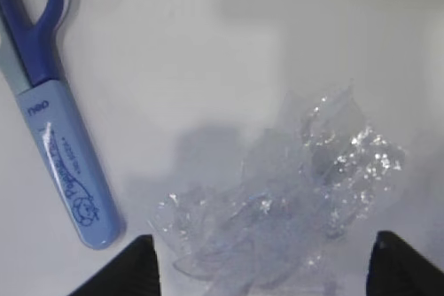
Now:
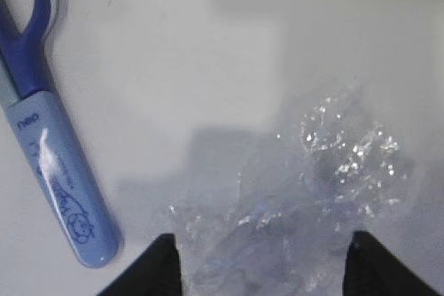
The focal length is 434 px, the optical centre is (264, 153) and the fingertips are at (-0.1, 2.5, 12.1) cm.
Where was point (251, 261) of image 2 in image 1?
[254, 240]
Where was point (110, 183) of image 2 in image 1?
[115, 170]
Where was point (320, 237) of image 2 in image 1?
[318, 221]
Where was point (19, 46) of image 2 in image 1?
[32, 36]
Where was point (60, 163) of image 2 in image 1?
[68, 149]
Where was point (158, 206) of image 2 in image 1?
[160, 195]
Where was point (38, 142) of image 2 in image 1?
[47, 128]
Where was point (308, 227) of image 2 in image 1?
[307, 211]
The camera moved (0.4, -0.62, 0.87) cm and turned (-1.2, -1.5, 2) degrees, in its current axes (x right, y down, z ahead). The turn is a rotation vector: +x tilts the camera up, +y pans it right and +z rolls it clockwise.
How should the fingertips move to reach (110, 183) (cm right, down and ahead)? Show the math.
Same point in image 1: (115, 170)
Lens distortion: small
Corrected for the turn = (115, 170) rotated by (1.2, 1.5, -2) degrees = (128, 166)
Shift in x = 128 − 110 = 18 px
Pixels from centre = 128 − 264 = -136 px
Depth = (focal length × move right − pixels from centre × move ahead) / shift = (434 × 0.4 − (-136) × 0.87) / 18 = (173.6 − (-118.32)) / 18 = 291.92 / 18 = 16.2 cm
Right of the camera = (x − centre x) × depth / focal length = (110 − 264) × 16.2 / 434 = -5.7 cm
Down from the camera = (y − centre y) × depth / focal length = (183 − 153) × 16.2 / 434 = 1.1 cm
From the fingertips = (right, down, depth) − fingertips = (-5.7, 1.1, 16.2) − (-0.1, 2.5, 12.1) = (-5.6, -1.4, 4.1) cm
If I closed now, would that point be between the fingertips? no
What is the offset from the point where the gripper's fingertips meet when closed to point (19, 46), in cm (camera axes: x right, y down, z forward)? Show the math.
Same point in image 1: (32, 36)
Lens distortion: small
Corrected for the turn = (32, 36) rotated by (1.2, 1.5, -2) degrees = (41, 36)
Shift in x = 41 − 19 = 22 px
Pixels from centre = 41 − 264 = -223 px
Depth = (focal length × move right − pixels from centre × move ahead) / shift = (434 × 0.4 − (-223) × 0.87) / 22 = (173.6 − (-194.01)) / 22 = 367.61 / 22 = 16.7 cm
Right of the camera = (x − centre x) × depth / focal length = (19 − 264) × 16.7 / 434 = -9.4 cm
Down from the camera = (y − centre y) × depth / focal length = (46 − 153) × 16.7 / 434 = -4.1 cm
From the fingertips = (right, down, depth) − fingertips = (-9.4, -4.1, 16.7) − (-0.1, 2.5, 12.1) = (-9.3, -6.6, 4.6) cm
If I closed now, would that point be between the fingertips? no
